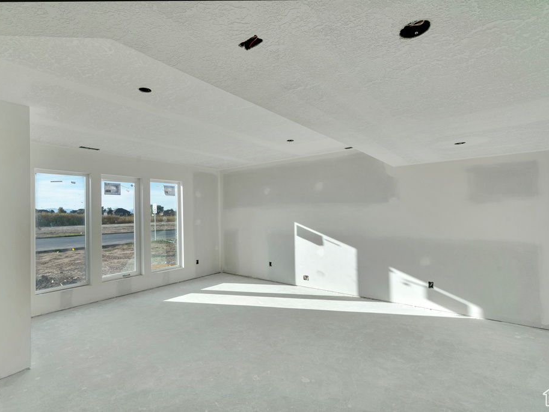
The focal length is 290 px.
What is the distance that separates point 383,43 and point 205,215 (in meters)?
5.84

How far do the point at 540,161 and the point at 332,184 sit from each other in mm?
2789

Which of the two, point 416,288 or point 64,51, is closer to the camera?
point 64,51

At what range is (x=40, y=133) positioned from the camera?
140 inches

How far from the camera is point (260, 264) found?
643 cm

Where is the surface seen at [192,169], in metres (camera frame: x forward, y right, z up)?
(6.37, -1.85, 0.81)

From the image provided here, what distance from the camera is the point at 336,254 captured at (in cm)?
533

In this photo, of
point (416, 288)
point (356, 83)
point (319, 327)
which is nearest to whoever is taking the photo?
point (356, 83)

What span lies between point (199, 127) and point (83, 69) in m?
1.56

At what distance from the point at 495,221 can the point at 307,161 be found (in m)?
3.09

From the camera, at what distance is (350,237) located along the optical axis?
5.17 metres

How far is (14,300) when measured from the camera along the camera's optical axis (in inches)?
102

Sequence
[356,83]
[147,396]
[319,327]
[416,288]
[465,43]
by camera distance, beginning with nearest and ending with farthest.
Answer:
[465,43], [356,83], [147,396], [319,327], [416,288]

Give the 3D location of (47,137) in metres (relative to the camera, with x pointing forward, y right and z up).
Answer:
(3.76, -3.09, 0.93)

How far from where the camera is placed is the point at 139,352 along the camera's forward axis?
296 cm

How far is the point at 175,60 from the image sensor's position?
139 centimetres

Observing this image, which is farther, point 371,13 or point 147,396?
point 147,396

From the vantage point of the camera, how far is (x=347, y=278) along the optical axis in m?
5.19

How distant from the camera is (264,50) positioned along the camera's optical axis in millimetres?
1326

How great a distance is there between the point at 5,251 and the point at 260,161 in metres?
4.34

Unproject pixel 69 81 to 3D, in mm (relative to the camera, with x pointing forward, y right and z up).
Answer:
(2189, -1617, 980)

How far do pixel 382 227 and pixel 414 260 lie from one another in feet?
2.20

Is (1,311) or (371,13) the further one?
(1,311)
